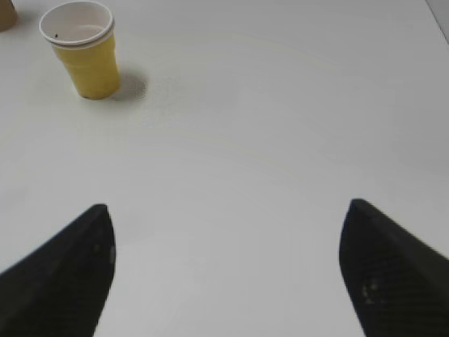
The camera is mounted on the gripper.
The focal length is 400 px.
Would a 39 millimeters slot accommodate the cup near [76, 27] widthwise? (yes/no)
No.
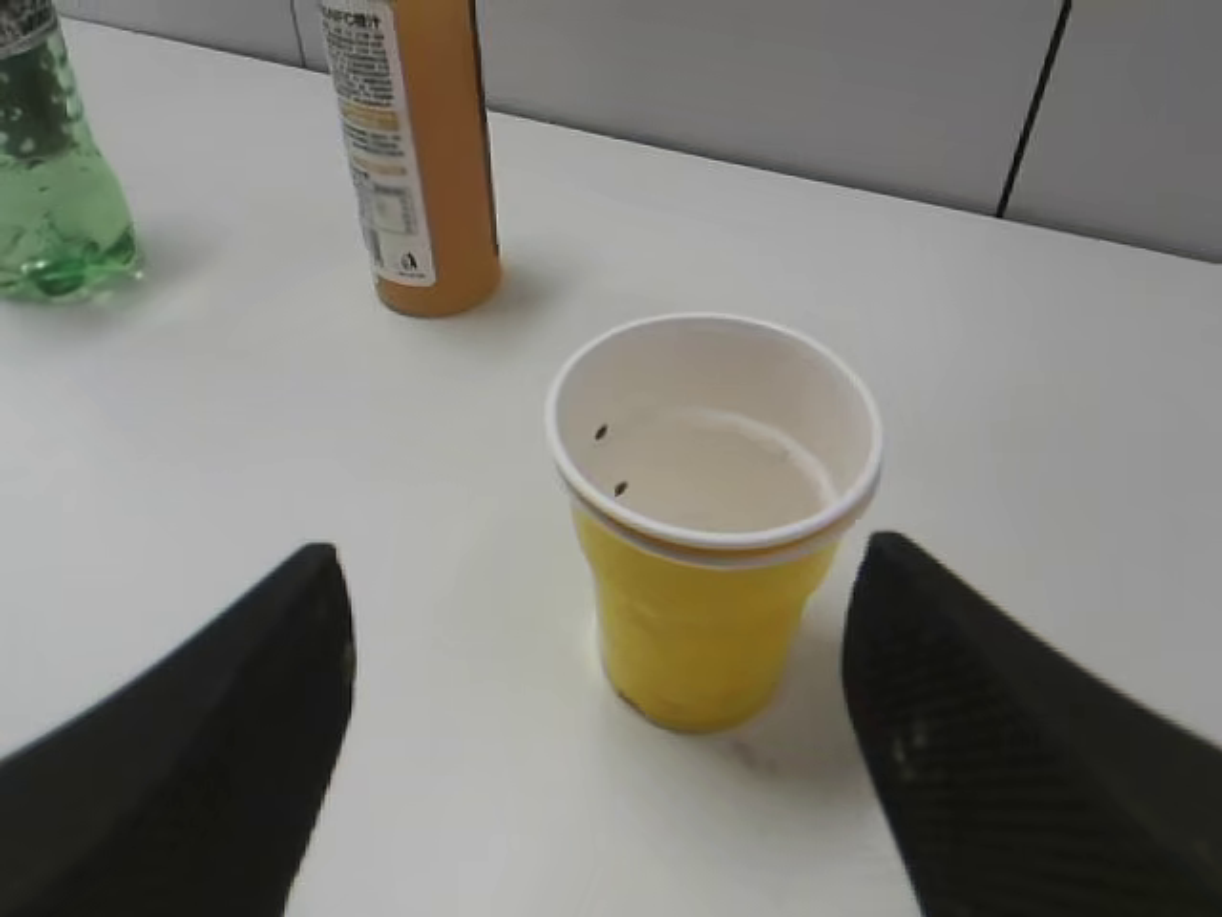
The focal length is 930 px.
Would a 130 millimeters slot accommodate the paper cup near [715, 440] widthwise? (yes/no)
Yes.
